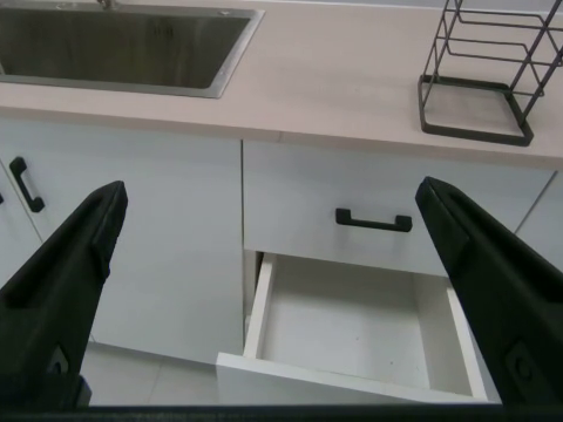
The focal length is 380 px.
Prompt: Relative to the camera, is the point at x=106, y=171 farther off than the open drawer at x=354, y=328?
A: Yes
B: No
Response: B

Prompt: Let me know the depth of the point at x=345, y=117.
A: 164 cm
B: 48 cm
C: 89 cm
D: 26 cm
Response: B

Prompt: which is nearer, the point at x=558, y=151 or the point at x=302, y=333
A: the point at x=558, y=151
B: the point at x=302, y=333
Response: A

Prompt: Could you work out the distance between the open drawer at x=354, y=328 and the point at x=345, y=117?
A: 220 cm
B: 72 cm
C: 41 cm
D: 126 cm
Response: C

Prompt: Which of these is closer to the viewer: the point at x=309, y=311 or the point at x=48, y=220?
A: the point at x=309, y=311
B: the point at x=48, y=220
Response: B

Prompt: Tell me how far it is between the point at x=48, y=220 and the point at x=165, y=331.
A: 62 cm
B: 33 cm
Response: B

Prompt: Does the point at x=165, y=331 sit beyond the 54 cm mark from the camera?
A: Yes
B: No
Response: A

